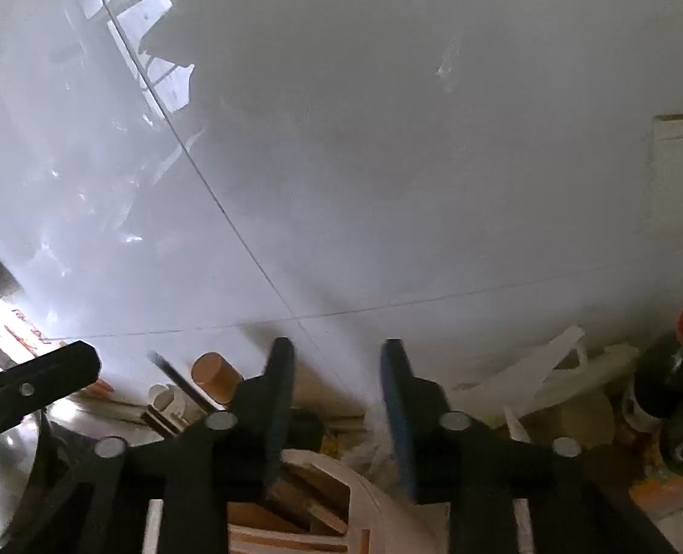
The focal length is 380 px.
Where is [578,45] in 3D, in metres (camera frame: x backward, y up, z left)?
(-0.130, 0.111, -0.117)

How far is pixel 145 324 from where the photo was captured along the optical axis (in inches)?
14.30

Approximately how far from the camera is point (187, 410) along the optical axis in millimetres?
343

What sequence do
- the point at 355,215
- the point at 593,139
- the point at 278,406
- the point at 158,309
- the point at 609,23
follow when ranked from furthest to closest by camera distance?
the point at 158,309 → the point at 355,215 → the point at 593,139 → the point at 609,23 → the point at 278,406

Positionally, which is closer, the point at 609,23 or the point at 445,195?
the point at 609,23

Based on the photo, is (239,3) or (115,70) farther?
(115,70)

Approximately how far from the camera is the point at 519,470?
64 mm

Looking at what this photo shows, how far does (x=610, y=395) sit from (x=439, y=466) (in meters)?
0.321

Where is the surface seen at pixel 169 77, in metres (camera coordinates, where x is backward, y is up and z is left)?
(-0.176, 0.113, 0.099)

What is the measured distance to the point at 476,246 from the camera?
22.8 centimetres

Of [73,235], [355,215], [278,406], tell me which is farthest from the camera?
[73,235]

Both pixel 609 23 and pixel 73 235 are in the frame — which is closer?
pixel 609 23

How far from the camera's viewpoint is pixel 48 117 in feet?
0.653

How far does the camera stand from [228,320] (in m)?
0.328

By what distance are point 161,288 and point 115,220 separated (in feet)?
0.256

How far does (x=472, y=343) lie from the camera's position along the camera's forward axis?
11.65 inches

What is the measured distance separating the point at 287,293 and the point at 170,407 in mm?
190

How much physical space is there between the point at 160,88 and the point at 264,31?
74 millimetres

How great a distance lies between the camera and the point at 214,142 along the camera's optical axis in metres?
0.205

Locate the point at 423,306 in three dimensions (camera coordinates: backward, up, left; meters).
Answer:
(-0.274, -0.022, -0.061)

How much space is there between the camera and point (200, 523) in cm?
4.9

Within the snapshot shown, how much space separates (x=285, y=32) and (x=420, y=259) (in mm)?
161

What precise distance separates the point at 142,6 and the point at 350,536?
0.328m
